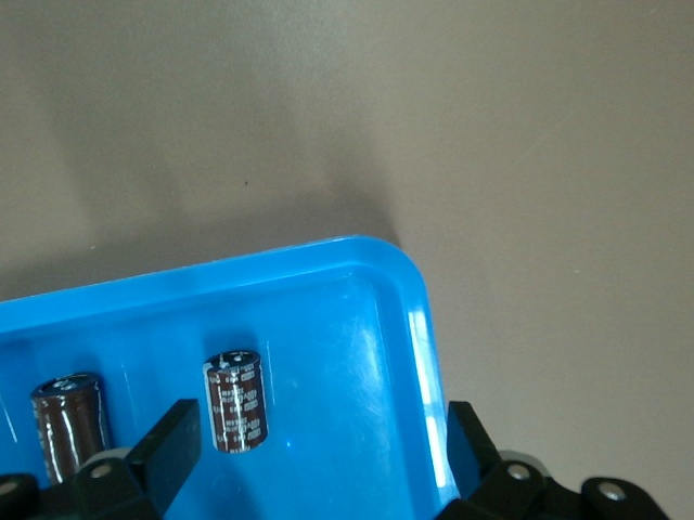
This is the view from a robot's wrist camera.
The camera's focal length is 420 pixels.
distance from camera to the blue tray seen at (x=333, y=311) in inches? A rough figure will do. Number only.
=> 9
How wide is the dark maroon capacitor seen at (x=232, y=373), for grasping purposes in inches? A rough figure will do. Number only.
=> 1
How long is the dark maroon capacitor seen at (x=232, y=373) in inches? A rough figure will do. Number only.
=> 2
